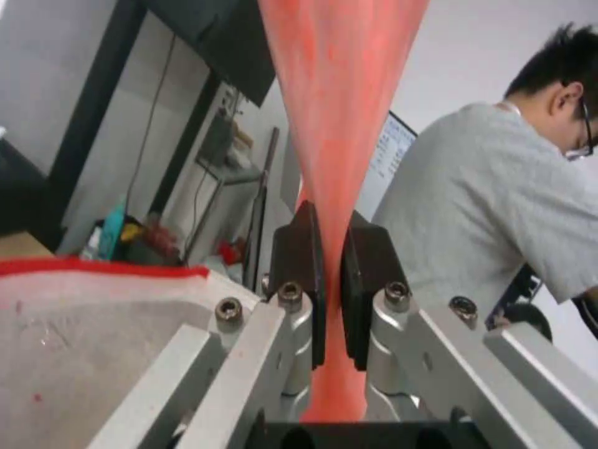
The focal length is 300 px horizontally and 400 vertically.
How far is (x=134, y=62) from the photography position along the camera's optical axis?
0.85m

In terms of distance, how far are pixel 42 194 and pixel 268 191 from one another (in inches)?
84.98

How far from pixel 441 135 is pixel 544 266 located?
304 millimetres

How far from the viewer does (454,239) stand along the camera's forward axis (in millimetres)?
693

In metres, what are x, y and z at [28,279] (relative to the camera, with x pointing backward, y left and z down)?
(-0.172, 0.159, 0.024)

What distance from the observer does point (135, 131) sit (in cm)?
98.9

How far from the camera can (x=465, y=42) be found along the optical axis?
2.29 meters

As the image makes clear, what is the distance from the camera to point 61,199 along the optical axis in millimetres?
685

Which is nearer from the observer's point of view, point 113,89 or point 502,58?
point 113,89

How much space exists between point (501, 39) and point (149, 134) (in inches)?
98.50

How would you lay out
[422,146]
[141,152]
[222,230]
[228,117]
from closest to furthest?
[422,146], [141,152], [228,117], [222,230]

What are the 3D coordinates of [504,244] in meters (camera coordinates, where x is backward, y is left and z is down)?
(-0.672, -0.453, 0.032)

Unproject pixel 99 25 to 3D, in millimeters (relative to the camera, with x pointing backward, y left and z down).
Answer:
(-703, 480, -354)

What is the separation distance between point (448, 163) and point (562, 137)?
0.28 m

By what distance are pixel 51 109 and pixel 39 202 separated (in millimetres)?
220

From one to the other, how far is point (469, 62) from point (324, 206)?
2704mm

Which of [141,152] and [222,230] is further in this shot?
[222,230]

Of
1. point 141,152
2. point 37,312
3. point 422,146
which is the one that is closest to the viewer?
point 37,312

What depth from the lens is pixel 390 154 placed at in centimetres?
226.0

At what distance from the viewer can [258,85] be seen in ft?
4.05

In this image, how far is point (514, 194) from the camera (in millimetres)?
628

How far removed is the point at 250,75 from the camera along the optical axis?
109.7 centimetres

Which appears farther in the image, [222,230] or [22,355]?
[222,230]
